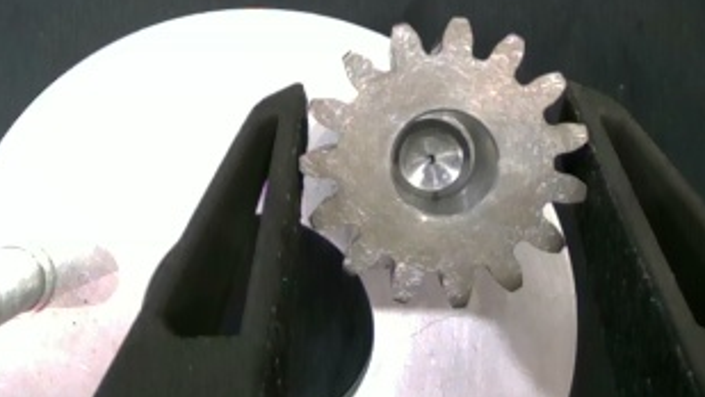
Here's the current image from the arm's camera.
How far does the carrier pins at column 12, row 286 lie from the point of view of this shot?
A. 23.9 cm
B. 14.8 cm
B
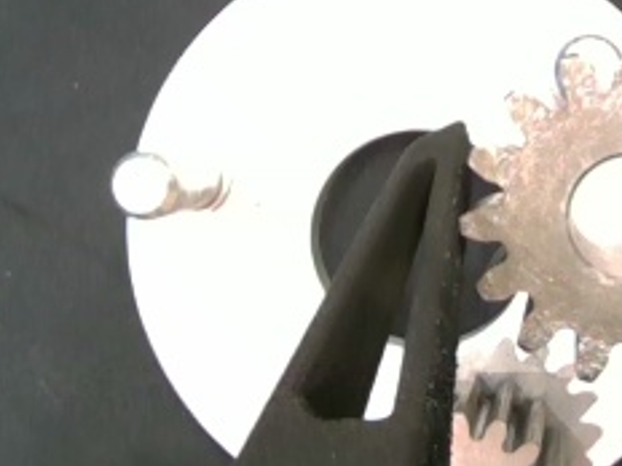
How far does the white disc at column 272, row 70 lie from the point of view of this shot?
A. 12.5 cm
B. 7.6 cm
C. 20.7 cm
C
